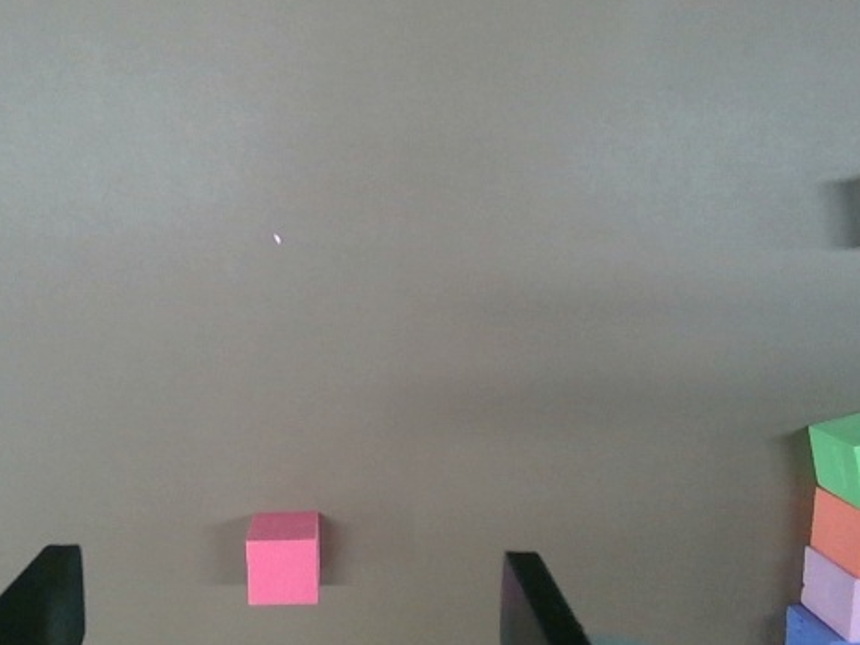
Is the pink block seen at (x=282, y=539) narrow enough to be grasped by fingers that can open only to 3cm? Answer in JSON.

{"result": false}

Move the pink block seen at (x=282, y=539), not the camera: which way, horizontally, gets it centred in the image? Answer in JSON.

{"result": "right"}

